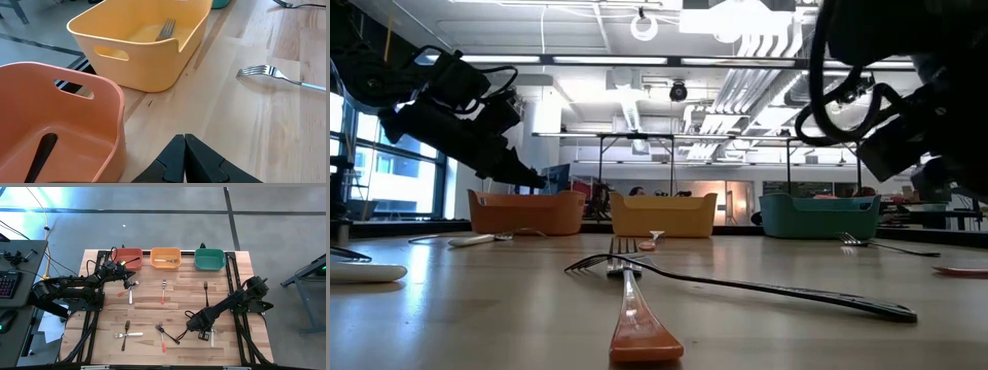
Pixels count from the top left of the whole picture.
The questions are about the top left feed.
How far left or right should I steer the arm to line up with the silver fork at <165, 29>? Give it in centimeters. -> 1.6 cm to the left
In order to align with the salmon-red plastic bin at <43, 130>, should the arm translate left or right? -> left
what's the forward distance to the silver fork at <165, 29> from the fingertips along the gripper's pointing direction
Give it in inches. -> approximately 11.8 in
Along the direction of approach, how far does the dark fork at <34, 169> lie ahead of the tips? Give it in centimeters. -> approximately 6.5 cm
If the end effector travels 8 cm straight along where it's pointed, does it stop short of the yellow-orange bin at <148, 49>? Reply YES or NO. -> YES
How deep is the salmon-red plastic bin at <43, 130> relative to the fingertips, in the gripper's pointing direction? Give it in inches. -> approximately 4.1 in
